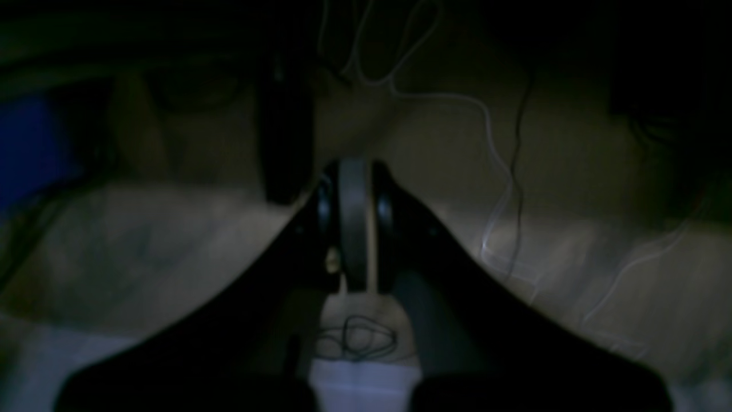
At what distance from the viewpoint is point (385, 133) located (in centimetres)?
75.1

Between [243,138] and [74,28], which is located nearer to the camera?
[74,28]

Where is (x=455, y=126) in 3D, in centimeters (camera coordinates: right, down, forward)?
(21.0, -19.0, 73.9)

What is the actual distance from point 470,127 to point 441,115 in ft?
0.257

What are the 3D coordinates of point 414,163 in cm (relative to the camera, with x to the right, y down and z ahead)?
(12.1, -10.7, 78.5)

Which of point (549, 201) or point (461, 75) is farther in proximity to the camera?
point (549, 201)

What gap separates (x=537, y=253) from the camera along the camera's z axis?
0.886 m

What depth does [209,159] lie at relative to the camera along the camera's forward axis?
721mm

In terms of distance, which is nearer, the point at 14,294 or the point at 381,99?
the point at 381,99

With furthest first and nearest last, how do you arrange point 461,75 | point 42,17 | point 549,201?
point 549,201 → point 461,75 → point 42,17

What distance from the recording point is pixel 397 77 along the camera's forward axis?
0.692 metres

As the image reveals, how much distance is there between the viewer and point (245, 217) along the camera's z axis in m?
0.786

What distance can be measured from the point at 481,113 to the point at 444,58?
0.158 m

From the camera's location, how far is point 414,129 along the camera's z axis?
745mm

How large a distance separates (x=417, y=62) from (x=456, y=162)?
0.253 meters

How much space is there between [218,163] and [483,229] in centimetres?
69.8

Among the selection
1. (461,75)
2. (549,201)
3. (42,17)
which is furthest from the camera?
(549,201)

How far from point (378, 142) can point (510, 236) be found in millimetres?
453

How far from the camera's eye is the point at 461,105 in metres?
0.717

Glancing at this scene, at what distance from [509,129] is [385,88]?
30.8cm

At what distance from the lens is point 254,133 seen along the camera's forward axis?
69.3 centimetres

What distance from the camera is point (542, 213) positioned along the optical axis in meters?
0.831

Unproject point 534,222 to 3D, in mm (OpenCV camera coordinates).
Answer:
(455, 42, 845)
